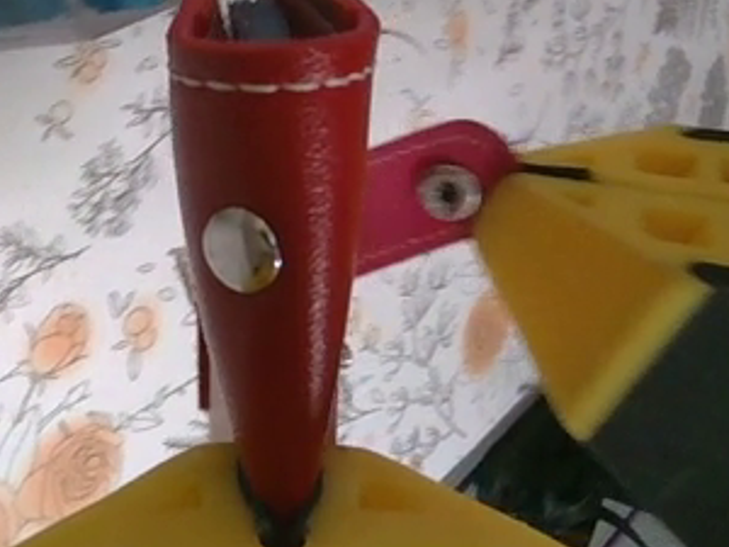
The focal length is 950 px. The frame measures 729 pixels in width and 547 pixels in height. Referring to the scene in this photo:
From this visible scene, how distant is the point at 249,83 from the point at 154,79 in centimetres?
18.6

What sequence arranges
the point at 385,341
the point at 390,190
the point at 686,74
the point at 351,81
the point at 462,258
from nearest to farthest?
the point at 351,81 < the point at 390,190 < the point at 385,341 < the point at 462,258 < the point at 686,74

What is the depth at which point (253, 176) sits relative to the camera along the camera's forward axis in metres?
0.070

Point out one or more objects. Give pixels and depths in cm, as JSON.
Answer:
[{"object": "small red leather folding wallet", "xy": [268, 273], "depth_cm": 7.2}]

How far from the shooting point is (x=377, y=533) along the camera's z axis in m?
0.076

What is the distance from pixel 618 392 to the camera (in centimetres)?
14.9

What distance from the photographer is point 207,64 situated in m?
0.067

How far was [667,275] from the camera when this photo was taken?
13.8 cm

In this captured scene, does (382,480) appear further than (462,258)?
No

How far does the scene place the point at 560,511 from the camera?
0.520 meters

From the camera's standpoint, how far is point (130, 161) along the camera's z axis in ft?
0.793

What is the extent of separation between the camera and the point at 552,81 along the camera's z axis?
438 mm

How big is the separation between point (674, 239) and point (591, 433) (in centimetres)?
3.3

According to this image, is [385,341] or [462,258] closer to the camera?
[385,341]

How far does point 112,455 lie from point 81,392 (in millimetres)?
24

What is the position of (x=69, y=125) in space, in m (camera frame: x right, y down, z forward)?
(-0.072, -0.036, 0.223)

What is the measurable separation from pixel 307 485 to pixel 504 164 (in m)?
0.090

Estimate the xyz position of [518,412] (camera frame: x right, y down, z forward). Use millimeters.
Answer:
(73, 65, 480)
